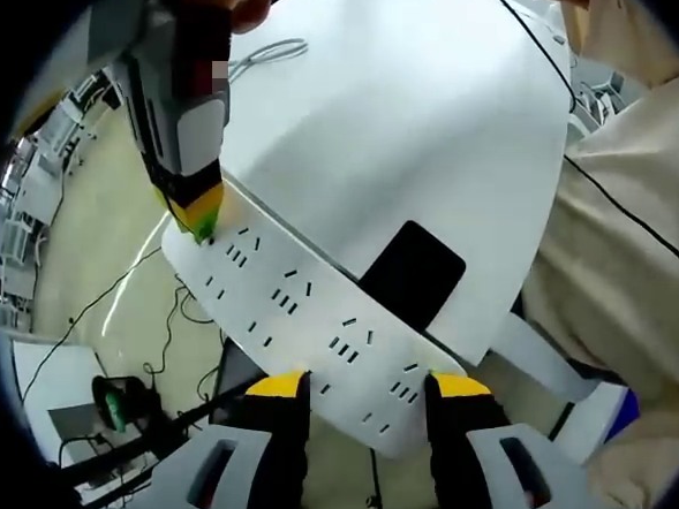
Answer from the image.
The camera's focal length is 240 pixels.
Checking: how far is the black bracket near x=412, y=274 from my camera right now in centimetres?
14.3
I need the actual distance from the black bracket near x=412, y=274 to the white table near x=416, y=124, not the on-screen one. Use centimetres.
12.8
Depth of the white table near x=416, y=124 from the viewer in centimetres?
17.5
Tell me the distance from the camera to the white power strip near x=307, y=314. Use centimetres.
12.8
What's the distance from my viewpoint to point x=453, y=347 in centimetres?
13.1
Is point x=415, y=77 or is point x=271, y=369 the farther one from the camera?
point x=415, y=77
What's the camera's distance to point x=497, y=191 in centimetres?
15.7
